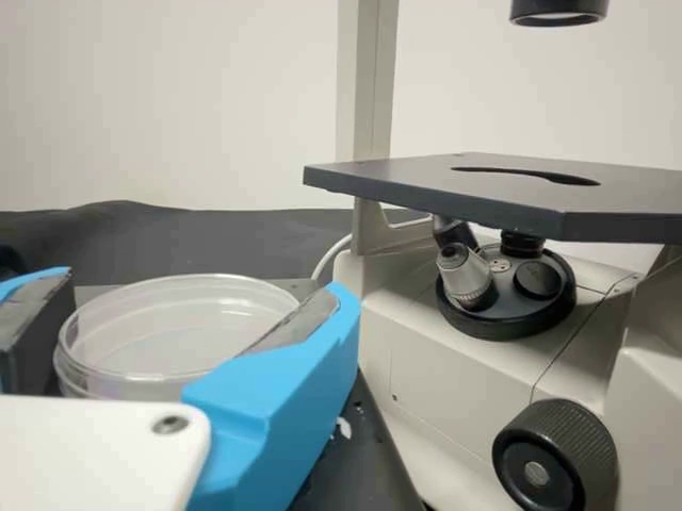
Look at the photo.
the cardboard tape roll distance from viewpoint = no cardboard tape roll in view
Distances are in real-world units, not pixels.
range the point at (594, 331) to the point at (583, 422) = 5.0 cm
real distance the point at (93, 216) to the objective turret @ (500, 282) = 50.1 cm
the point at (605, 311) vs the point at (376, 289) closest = the point at (605, 311)
